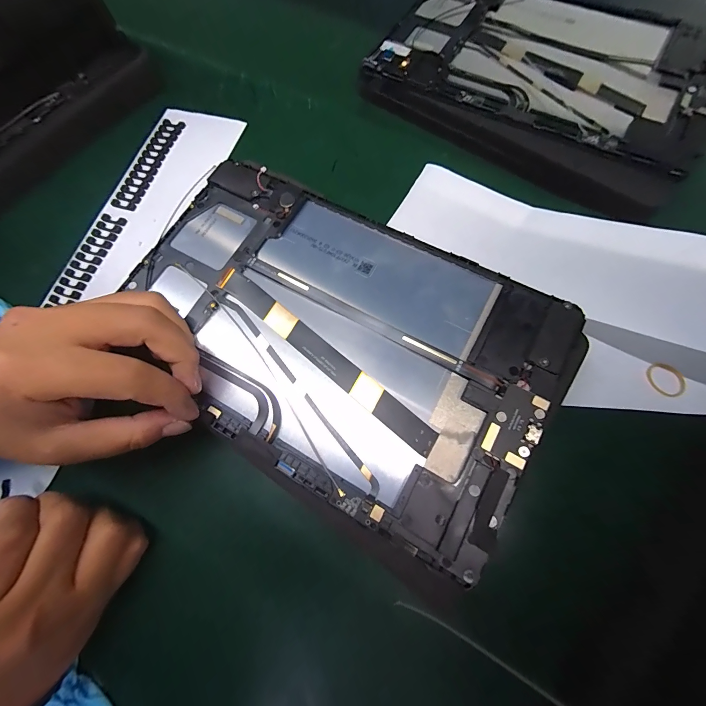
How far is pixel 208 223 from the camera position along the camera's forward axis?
0.208m

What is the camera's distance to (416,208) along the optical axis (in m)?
0.229

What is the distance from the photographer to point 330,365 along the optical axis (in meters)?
0.173

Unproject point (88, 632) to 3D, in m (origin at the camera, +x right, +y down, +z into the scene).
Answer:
(-0.124, 0.131, 0.152)

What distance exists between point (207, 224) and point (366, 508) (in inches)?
7.61

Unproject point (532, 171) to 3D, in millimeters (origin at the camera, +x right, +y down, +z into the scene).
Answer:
(130, -131, 234)

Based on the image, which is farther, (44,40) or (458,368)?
(44,40)

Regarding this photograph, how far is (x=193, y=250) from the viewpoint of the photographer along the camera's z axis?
0.665ft

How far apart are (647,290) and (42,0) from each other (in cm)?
42.6

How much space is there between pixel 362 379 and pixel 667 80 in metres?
0.306

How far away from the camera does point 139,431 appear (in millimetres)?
149

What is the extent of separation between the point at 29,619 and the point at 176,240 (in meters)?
0.193

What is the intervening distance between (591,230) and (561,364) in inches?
4.07

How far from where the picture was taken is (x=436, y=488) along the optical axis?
14.8cm

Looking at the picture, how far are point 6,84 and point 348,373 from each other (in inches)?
12.47

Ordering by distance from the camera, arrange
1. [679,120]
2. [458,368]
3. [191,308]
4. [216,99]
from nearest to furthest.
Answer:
[458,368]
[191,308]
[679,120]
[216,99]

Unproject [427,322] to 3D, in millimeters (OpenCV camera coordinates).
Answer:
(41, -17, 178)

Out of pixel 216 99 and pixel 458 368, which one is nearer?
pixel 458 368

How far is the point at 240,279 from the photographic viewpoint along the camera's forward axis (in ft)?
0.632

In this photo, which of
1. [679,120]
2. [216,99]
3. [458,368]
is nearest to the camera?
[458,368]

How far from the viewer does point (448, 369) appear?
168 millimetres

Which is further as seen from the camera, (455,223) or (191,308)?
(455,223)

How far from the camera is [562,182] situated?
22.8 centimetres
